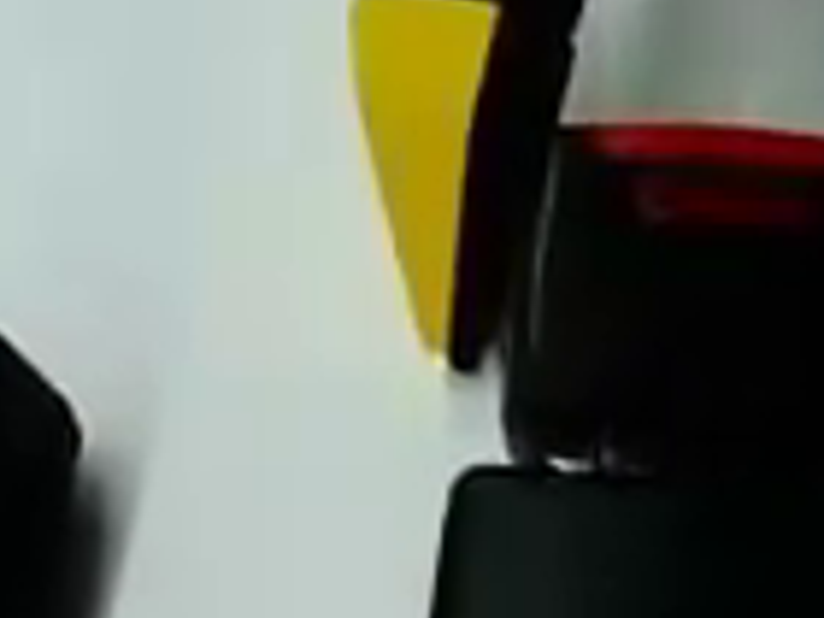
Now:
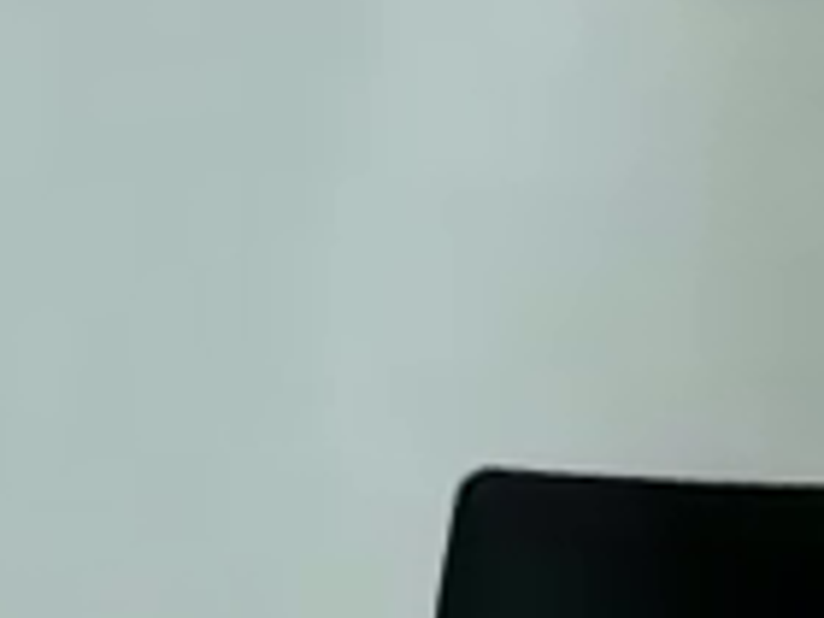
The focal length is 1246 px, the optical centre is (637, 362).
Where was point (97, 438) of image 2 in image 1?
out of view
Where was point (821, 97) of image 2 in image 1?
out of view
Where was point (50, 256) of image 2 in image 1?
out of view
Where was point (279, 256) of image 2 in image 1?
out of view
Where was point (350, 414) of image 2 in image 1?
out of view
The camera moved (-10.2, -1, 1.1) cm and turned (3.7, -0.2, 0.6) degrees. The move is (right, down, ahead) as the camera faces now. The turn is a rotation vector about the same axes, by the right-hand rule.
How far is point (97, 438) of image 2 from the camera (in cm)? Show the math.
Match in image 1: out of view, so can't triangulate
Estimated depth ≈ 17.0 cm
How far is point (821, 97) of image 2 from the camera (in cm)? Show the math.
Match in image 1: out of view, so can't triangulate
Estimated depth ≈ 20.8 cm
